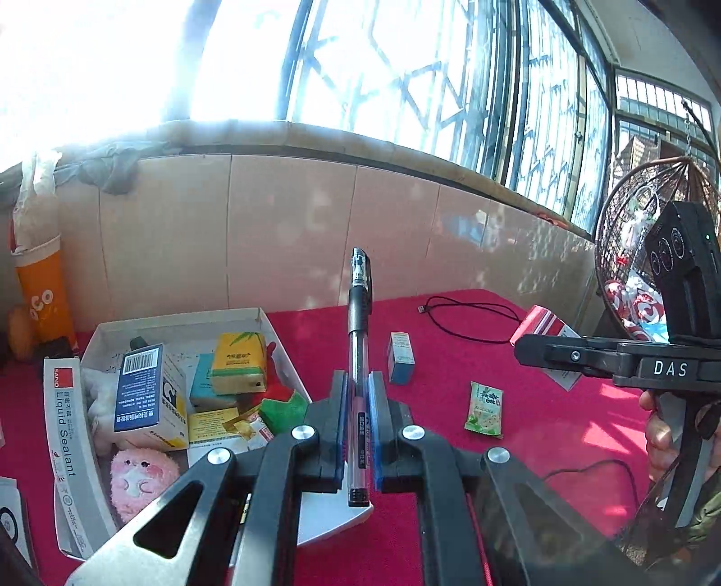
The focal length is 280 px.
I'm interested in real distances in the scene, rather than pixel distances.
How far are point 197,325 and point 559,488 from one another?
0.496m

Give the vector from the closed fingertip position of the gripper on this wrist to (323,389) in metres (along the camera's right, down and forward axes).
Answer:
(-0.040, 0.064, 0.185)

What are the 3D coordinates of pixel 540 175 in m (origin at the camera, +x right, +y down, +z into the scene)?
(0.926, -0.658, 1.072)

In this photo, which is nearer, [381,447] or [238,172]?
[381,447]

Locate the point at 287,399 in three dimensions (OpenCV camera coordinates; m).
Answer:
(-0.062, 0.084, 0.232)

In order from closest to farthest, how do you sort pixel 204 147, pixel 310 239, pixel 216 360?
pixel 216 360, pixel 204 147, pixel 310 239

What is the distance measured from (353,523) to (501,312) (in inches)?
22.38

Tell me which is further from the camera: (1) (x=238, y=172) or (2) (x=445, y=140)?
(2) (x=445, y=140)

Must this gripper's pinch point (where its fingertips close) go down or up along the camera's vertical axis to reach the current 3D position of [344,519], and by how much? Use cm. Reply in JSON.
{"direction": "down", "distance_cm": 13.8}

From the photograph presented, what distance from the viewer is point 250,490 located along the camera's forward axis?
0.064 meters

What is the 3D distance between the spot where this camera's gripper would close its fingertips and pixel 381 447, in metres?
0.056

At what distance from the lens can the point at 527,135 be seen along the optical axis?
2.968 feet

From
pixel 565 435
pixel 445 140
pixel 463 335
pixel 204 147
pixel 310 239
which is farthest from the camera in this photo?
pixel 445 140

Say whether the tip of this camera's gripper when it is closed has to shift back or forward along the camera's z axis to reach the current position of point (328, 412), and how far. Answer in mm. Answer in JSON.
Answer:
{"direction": "back", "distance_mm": 38}

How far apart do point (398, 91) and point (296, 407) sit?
77.6 centimetres

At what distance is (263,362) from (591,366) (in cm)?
25.6

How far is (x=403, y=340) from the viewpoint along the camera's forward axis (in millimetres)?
369

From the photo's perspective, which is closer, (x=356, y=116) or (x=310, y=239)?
(x=310, y=239)

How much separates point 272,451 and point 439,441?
4.9 centimetres

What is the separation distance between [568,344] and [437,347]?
0.319 m

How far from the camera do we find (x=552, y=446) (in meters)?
0.251

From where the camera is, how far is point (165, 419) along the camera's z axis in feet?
0.514

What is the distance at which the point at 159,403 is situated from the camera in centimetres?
15.7

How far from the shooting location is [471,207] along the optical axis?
58.1 centimetres

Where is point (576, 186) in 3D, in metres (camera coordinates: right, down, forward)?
(1.221, -0.665, 1.084)

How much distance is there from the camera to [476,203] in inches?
22.99

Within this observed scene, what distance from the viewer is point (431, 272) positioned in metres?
0.603
